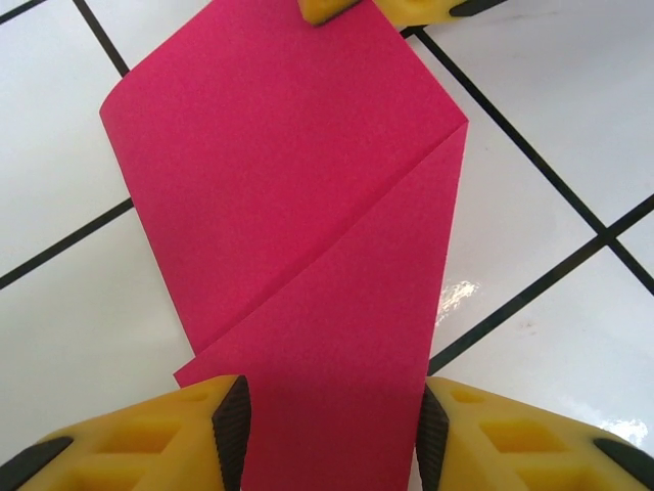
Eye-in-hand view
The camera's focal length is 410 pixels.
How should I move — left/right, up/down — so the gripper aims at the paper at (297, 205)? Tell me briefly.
Translate 10 mm left and 29 mm up.

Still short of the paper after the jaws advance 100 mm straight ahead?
No

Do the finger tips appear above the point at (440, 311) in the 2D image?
No.

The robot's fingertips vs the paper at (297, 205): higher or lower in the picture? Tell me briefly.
The robot's fingertips are lower in the picture.

